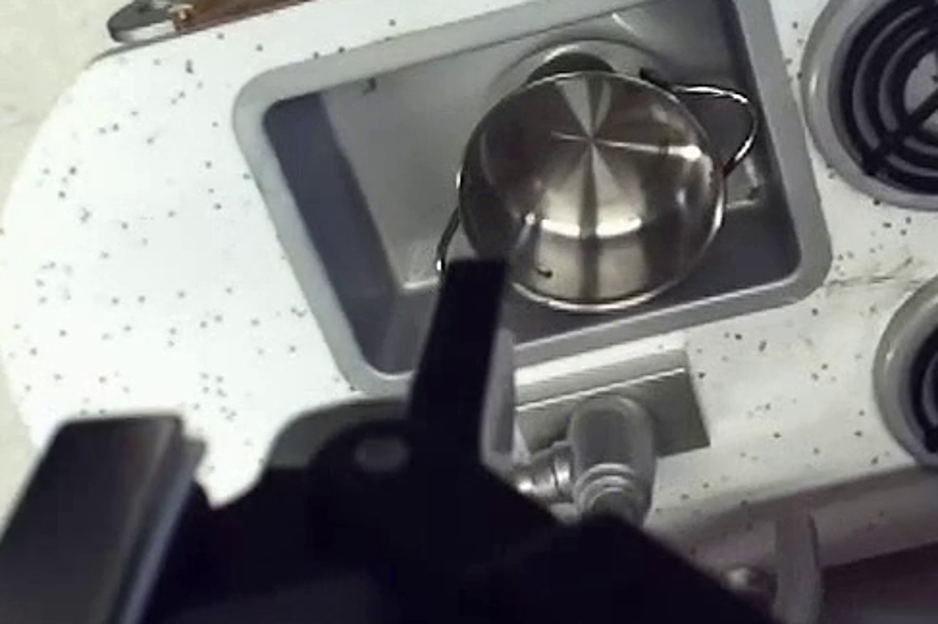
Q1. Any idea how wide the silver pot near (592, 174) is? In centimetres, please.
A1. About 13.3 cm.

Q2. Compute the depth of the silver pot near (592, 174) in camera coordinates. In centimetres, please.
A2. 70.5 cm.

